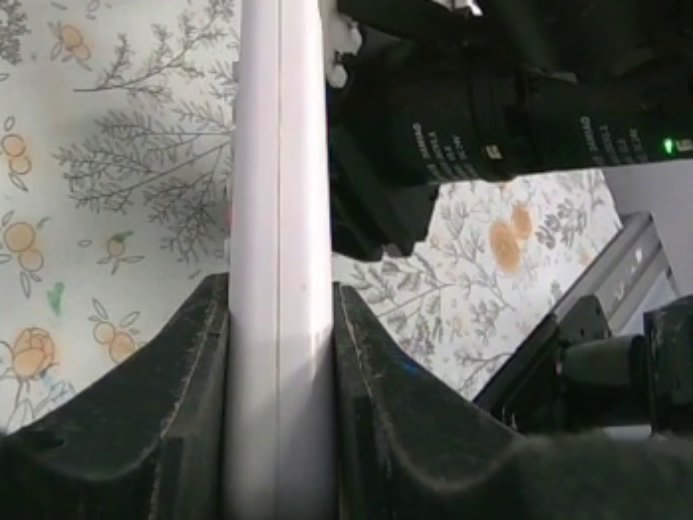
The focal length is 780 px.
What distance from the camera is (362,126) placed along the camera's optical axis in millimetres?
277

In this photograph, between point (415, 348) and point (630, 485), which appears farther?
point (415, 348)

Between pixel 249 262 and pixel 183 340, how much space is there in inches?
0.75

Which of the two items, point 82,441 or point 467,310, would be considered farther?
point 467,310

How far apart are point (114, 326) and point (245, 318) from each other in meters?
0.212

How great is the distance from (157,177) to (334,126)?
0.363 feet

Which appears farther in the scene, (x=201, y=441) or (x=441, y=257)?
(x=441, y=257)

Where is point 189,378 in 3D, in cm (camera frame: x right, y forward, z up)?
(-1.9, 9.5, -1.4)

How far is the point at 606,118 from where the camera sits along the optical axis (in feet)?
0.794

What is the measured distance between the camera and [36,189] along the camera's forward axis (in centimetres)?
29.7

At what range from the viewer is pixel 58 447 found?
7.0cm

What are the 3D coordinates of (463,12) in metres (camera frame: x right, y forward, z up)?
(0.042, 0.275, 0.088)

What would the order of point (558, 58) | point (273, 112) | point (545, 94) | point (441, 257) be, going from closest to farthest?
point (273, 112), point (558, 58), point (545, 94), point (441, 257)

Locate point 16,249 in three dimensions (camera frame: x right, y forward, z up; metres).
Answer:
(-0.124, 0.286, 0.004)

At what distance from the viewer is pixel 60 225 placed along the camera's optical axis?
0.991ft

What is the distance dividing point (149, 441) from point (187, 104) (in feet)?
1.023

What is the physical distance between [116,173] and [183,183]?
3.6 cm

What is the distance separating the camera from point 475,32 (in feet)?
0.870

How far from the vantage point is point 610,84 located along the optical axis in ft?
0.775

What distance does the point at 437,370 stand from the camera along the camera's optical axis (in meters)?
0.480

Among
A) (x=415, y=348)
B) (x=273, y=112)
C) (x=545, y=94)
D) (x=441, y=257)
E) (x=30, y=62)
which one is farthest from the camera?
(x=441, y=257)

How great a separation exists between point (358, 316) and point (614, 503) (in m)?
0.088

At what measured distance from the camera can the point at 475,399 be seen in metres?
0.507
